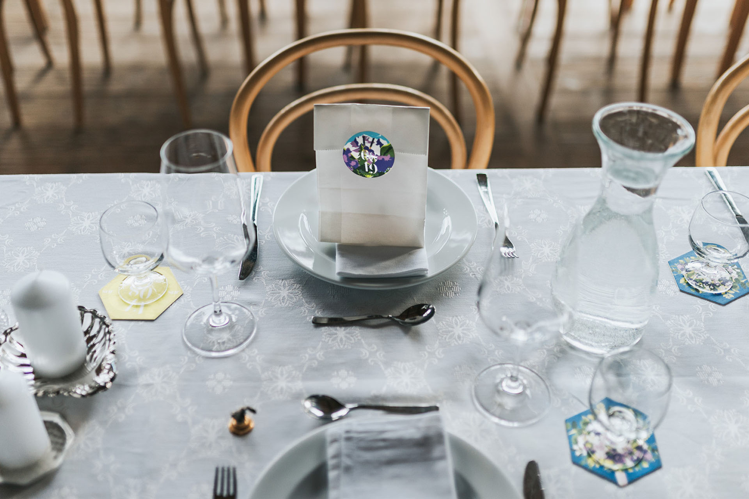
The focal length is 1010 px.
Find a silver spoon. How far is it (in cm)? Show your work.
Pixel: (341, 408)
Endpoints: (302, 406), (438, 410)
Span in the image = sqrt((438 - 302)**2 + (410 - 406)**2) = 136 px
Actual span ~ 14.7 cm
Distance = focal length * actual span / span in the image = 1010 * 14.7 / 136 = 109.2 cm
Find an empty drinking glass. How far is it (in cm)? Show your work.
Pixel: (206, 233)
Endpoints: (192, 130), (224, 354)
Span in the image = sqrt((224 - 192)**2 + (354 - 130)**2) = 226 px
Actual span ~ 25.1 cm
Distance = focal length * actual span / span in the image = 1010 * 25.1 / 226 = 112.2 cm
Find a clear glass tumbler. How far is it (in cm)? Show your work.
Pixel: (627, 406)
Endpoints: (609, 468), (643, 349)
Span in the image = sqrt((643 - 609)**2 + (468 - 349)**2) = 124 px
Actual span ~ 12.7 cm
Distance = focal length * actual span / span in the image = 1010 * 12.7 / 124 = 103.4 cm
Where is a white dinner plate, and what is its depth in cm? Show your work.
Pixel: (321, 255)
Endpoints: (273, 232), (476, 230)
Span in the image = sqrt((476 - 273)**2 + (232 - 230)**2) = 203 px
Actual span ~ 25.7 cm
Distance = focal length * actual span / span in the image = 1010 * 25.7 / 203 = 127.9 cm
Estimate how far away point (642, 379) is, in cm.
102.3
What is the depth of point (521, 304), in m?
1.123
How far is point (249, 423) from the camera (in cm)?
107.4
